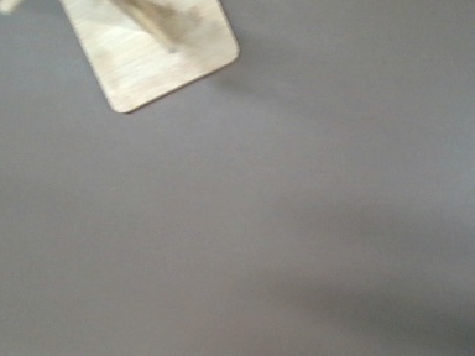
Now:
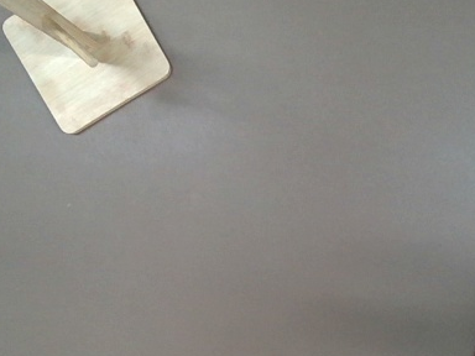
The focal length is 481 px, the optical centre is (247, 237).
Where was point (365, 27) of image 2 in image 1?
[456, 29]
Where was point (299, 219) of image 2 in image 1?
[357, 229]
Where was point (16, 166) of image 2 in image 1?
[59, 141]
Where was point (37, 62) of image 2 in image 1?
[92, 30]
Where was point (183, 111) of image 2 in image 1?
[246, 101]
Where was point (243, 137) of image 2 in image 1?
[307, 136]
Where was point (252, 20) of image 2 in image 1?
[334, 8]
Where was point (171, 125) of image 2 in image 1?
[231, 114]
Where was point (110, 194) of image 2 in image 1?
[158, 181]
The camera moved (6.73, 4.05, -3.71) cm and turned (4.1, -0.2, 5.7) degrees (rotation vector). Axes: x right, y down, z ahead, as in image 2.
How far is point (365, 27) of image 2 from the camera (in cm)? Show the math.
Same point in image 1: (456, 29)
Lens distortion: small
Corrected for the turn = (456, 29) rotated by (-4.1, 0.2, -5.7) degrees = (432, 49)
Disparity in x = 432 - 365 = 67 px
Pixels from centre = 432 - 247 = 185 px
Depth = (focal length * move right - pixels from centre * move ahead) / disparity = (481 * 6.73 - 185 * (-3.71)) / 67 = (3237.13 - (-686.35)) / 67 = 3923.48 / 67 = 58.6 cm
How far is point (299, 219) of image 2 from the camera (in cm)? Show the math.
Same point in image 1: (357, 229)
Lens distortion: small
Corrected for the turn = (357, 229) rotated by (-4.1, 0.2, -5.7) degrees = (359, 252)
Disparity in x = 359 - 299 = 60 px
Pixels from centre = 359 - 247 = 112 px
Depth = (focal length * move right - pixels from centre * move ahead) / disparity = (481 * 6.73 - 112 * (-3.71)) / 60 = (3237.13 - (-415.52)) / 60 = 3652.65 / 60 = 60.9 cm
